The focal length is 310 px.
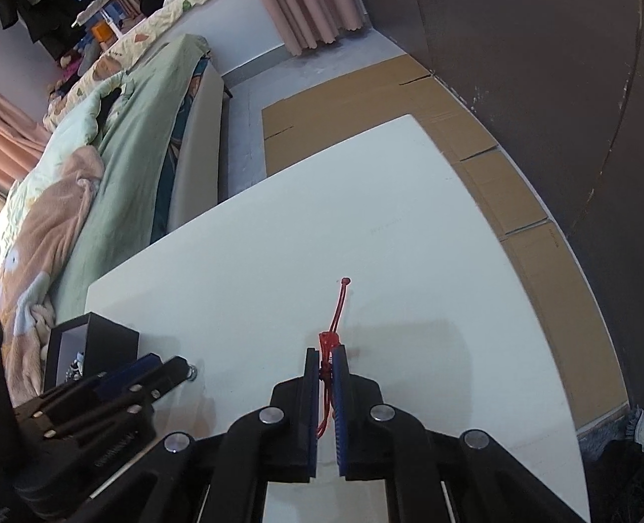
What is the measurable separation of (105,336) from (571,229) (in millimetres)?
809

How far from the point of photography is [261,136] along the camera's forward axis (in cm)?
112.8

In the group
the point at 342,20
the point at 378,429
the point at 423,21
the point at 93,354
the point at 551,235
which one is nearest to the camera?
the point at 378,429

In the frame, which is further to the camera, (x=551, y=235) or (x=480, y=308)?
(x=551, y=235)

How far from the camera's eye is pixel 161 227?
1.895 ft

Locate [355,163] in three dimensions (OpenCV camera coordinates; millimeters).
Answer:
(27, -80, 243)

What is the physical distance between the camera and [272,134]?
3.610 feet

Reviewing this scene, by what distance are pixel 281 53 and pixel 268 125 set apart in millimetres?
634

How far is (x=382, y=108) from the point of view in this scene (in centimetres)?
94.5

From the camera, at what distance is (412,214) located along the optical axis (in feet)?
0.661

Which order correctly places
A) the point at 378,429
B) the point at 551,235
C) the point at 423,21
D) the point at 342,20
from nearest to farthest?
the point at 378,429 < the point at 551,235 < the point at 423,21 < the point at 342,20

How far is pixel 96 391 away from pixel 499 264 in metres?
0.271

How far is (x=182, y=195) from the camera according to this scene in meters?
0.681

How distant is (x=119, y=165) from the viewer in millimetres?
523

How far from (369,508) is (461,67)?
98.8cm

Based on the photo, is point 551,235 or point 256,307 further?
point 551,235

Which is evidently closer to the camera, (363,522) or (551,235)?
(363,522)

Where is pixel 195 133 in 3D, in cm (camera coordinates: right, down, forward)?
(-39.7, -40.7, 85.5)

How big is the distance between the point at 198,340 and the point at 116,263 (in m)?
0.309

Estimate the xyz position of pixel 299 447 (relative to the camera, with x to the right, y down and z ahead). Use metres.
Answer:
(-0.006, 0.046, 0.066)

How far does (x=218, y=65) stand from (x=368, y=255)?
1696mm

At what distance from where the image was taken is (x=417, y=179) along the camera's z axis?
0.695 ft

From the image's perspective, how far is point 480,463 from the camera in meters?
0.049
